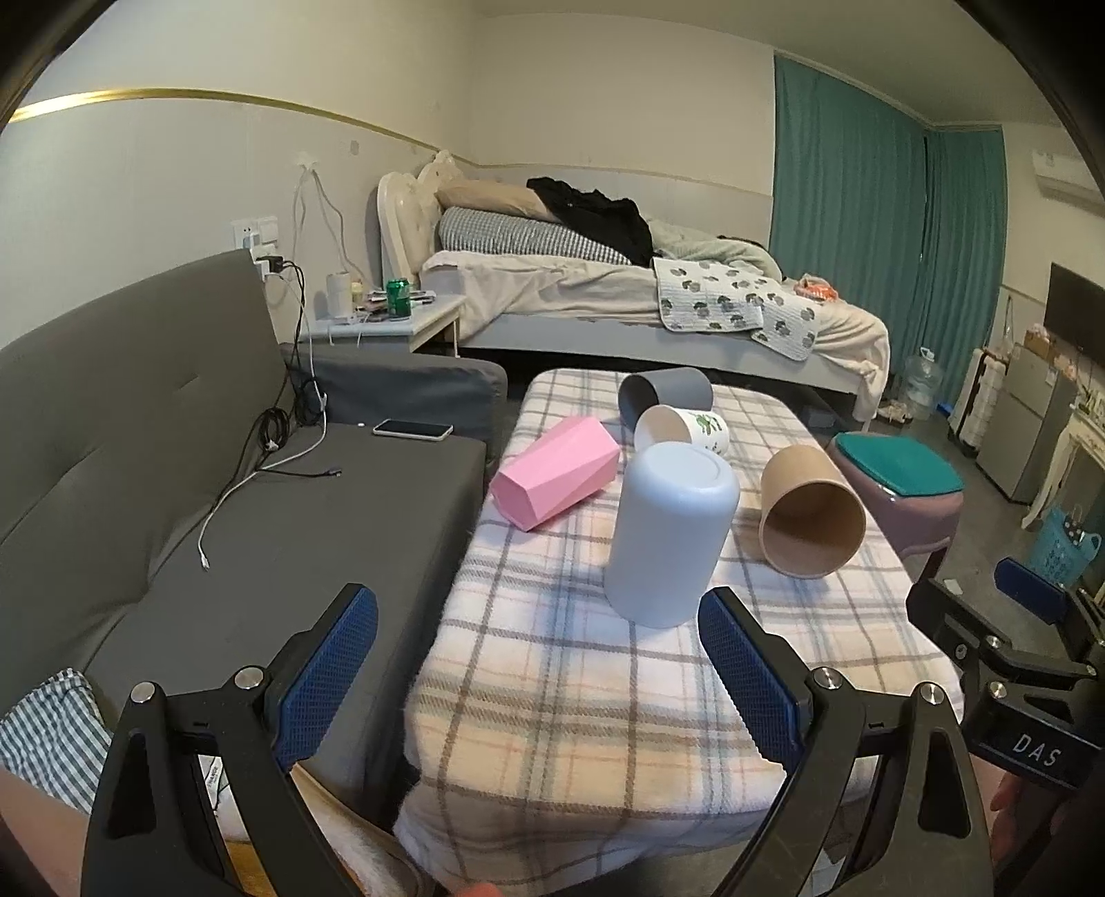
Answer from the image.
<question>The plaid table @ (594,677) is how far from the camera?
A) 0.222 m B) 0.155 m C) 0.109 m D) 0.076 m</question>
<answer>A)</answer>
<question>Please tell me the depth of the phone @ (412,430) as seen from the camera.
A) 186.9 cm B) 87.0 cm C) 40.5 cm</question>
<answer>B)</answer>
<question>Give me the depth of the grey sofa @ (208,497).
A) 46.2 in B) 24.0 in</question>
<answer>B)</answer>
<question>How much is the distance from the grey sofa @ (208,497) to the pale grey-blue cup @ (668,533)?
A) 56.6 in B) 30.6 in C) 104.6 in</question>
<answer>B)</answer>
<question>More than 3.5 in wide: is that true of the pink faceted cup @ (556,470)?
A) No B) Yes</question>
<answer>A)</answer>
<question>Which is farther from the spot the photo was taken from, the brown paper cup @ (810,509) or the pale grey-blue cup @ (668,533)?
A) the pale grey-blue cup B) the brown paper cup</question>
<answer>B)</answer>
